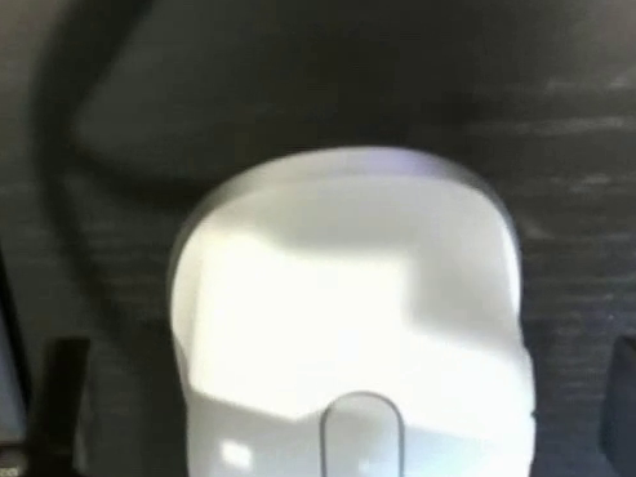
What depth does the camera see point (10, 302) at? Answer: 6.9 in
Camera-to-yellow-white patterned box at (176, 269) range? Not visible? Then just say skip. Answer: skip
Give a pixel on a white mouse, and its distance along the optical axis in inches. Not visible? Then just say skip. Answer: (360, 330), 5.9 in
